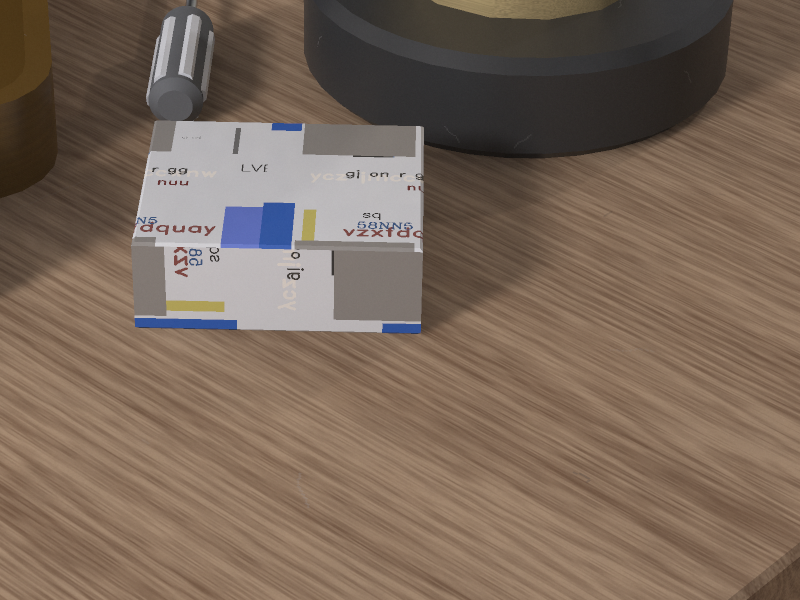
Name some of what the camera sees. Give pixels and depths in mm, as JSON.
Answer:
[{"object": "screwdriver", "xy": [181, 64], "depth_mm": 774}]

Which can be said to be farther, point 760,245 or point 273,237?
point 760,245

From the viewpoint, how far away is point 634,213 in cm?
73.9

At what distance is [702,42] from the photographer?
0.769 meters

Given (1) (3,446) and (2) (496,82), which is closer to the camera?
(1) (3,446)

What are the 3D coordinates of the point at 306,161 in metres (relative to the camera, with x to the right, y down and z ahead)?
(-0.027, -0.039, 0.706)

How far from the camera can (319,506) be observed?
62.0cm

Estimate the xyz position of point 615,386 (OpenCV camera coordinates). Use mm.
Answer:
(58, 23, 665)

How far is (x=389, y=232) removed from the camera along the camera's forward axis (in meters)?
0.675

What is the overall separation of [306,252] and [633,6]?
165 mm

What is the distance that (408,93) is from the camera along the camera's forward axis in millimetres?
759

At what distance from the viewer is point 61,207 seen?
73.6 cm

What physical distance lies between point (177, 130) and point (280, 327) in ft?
0.244

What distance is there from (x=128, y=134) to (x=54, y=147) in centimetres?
2.8

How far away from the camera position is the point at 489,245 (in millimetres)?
723

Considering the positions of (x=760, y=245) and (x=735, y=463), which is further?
(x=760, y=245)

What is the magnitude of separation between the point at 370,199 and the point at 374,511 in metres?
0.107

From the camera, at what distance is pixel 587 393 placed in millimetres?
662
